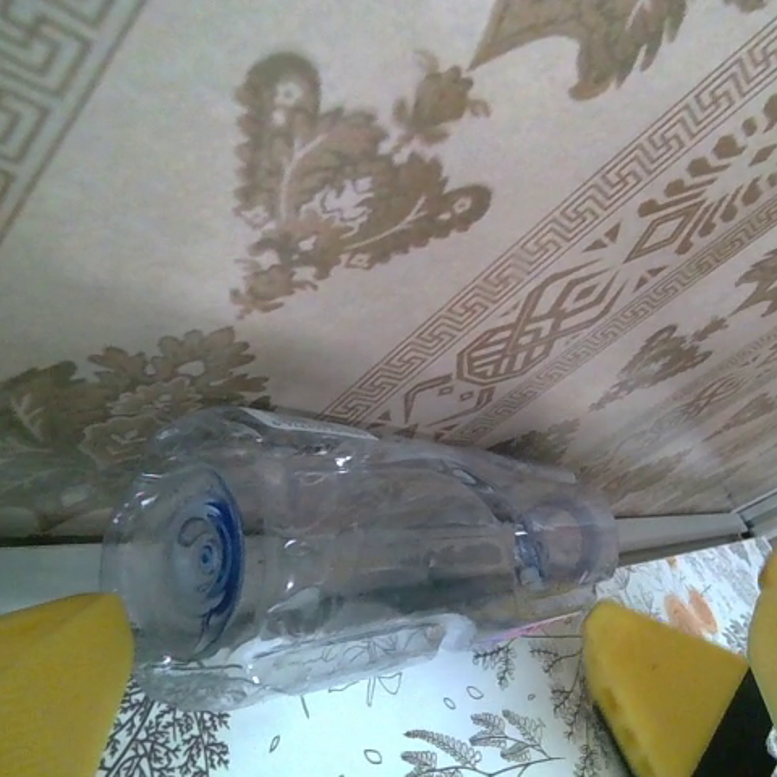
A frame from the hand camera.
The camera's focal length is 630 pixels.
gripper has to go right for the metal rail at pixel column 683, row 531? Yes
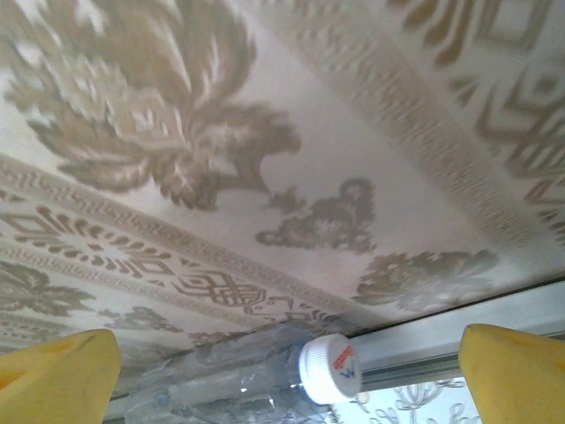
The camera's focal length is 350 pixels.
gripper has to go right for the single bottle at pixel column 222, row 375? No
